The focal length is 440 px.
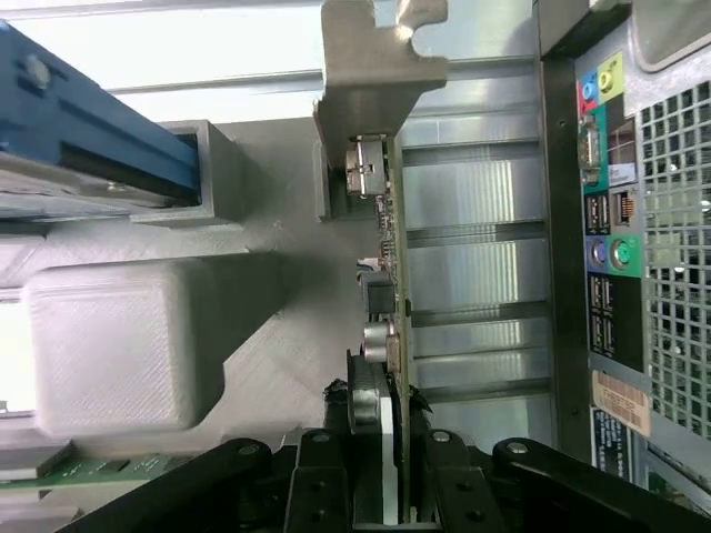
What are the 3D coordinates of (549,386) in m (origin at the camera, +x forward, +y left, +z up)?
(0.217, -0.097, -0.058)

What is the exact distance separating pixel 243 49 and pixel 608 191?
6.93 inches

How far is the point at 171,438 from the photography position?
211 millimetres

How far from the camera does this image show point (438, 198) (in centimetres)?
21.4

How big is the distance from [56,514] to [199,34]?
243 mm

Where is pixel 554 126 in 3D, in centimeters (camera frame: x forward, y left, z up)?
(19.5, -9.0, 6.5)

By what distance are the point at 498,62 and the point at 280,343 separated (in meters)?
0.172

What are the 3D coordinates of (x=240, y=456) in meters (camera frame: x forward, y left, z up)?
(0.097, 0.026, -0.042)

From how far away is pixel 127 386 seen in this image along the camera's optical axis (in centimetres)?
6.9

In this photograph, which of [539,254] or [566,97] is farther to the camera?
[539,254]

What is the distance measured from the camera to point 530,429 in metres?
0.221

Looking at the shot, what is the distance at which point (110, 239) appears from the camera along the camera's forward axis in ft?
0.670

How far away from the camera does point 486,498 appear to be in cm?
7.9

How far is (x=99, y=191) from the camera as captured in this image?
125 mm

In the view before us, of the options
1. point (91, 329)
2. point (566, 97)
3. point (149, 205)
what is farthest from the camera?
point (566, 97)

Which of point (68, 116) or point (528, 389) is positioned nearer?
point (68, 116)

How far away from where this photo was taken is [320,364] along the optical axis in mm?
212

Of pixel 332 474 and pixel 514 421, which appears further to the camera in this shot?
pixel 514 421

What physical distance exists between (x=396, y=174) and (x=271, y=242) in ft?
0.338

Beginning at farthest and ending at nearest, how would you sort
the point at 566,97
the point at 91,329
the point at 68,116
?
the point at 566,97
the point at 68,116
the point at 91,329

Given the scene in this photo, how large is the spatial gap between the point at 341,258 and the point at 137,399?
0.479 ft

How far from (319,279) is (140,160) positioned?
0.102 m

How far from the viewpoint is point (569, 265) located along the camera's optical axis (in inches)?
7.83
